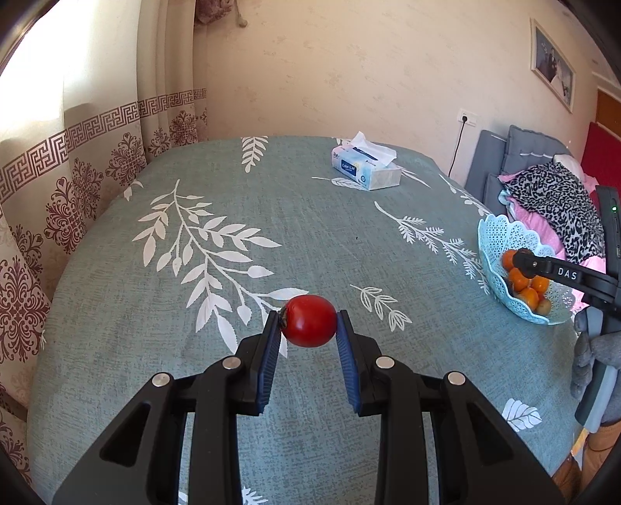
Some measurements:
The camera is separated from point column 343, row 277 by 0.269 metres.
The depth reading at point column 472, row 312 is 0.238 metres.
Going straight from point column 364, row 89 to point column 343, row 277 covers 1.159 metres.
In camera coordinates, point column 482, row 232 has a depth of 0.289 metres.
